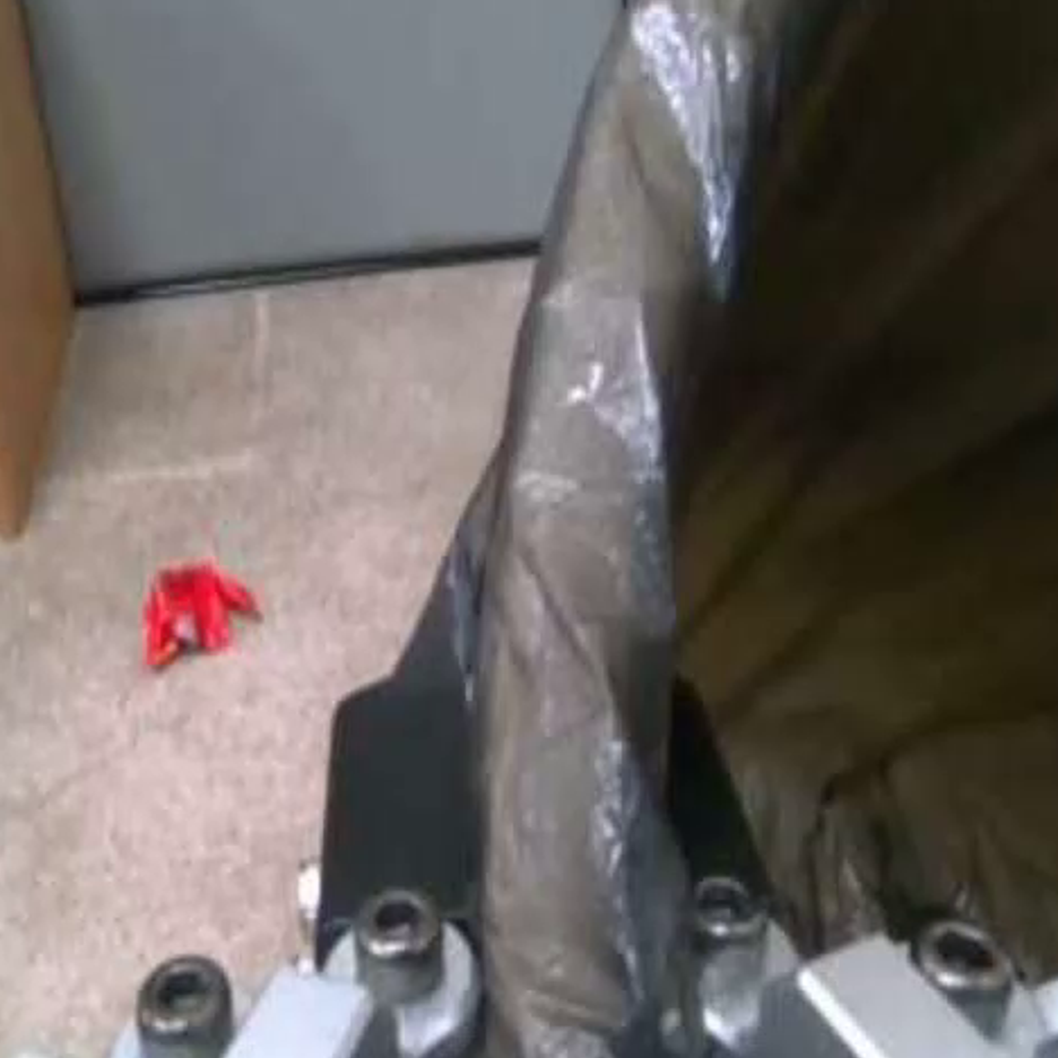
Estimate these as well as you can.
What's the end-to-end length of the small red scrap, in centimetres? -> 8.0
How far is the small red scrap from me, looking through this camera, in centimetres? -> 83.1
